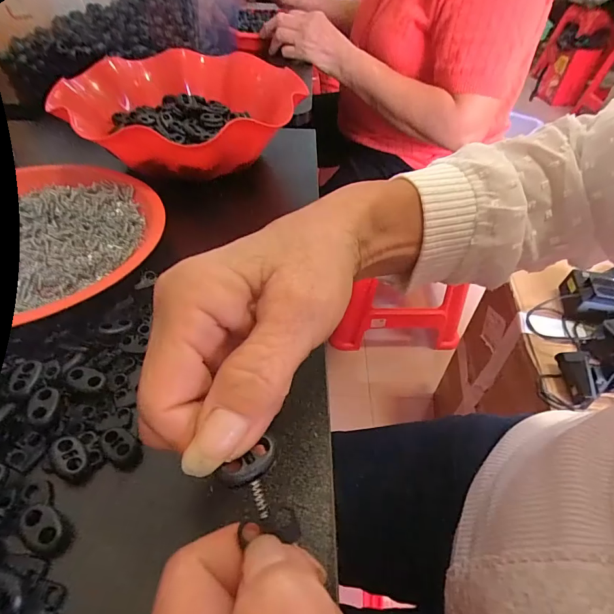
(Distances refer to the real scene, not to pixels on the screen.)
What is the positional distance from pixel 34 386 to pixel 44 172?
23.2 cm

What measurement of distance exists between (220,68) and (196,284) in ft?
1.425

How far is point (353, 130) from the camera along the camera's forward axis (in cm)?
80.8

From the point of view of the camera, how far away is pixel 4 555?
0.157 metres

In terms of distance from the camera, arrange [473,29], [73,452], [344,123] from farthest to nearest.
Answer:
[344,123] → [473,29] → [73,452]

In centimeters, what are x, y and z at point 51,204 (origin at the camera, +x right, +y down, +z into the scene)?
(-20.6, -8.3, 31.9)

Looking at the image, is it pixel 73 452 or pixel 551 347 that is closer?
pixel 73 452

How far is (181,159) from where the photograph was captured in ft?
1.063

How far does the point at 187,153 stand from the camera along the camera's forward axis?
314mm

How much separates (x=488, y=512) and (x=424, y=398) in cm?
84.1

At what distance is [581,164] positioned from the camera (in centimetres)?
24.7

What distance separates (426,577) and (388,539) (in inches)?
1.82

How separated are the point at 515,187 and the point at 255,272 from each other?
17.4 cm

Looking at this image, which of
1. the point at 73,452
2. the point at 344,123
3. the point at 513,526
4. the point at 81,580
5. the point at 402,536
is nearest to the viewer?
the point at 81,580

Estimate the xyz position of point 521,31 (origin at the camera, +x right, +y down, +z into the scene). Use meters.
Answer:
(0.325, -0.419, 0.598)

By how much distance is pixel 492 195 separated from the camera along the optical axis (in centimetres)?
22.8

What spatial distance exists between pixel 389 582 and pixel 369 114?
0.709m

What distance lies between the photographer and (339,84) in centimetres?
71.2

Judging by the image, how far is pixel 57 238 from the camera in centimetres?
30.0

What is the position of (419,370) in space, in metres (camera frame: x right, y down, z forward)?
(0.324, 0.183, 1.135)

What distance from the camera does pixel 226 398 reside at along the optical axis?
0.405 feet

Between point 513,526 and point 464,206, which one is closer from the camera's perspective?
point 464,206

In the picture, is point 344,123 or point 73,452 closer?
point 73,452
